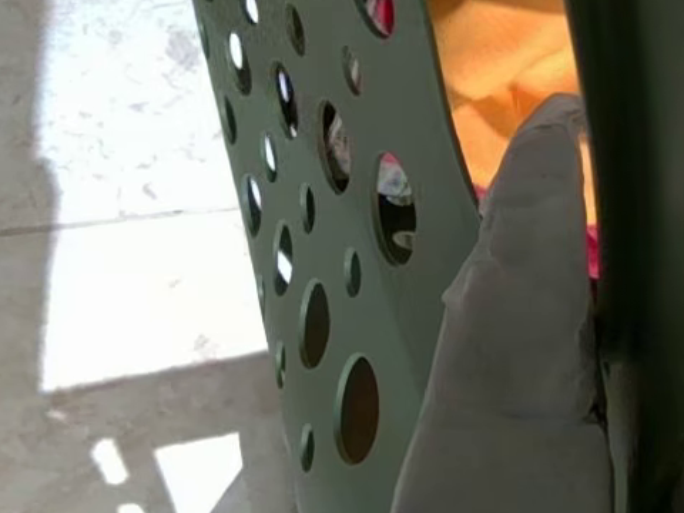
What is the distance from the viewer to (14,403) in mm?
597

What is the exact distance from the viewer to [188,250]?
0.55 meters

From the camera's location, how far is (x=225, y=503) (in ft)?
2.09

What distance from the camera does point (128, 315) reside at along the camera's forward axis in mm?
570

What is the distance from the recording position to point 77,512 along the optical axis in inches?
25.08

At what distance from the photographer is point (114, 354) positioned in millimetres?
583

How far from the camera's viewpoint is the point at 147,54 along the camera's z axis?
0.49 m

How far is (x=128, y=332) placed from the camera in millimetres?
576

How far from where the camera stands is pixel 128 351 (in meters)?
0.58
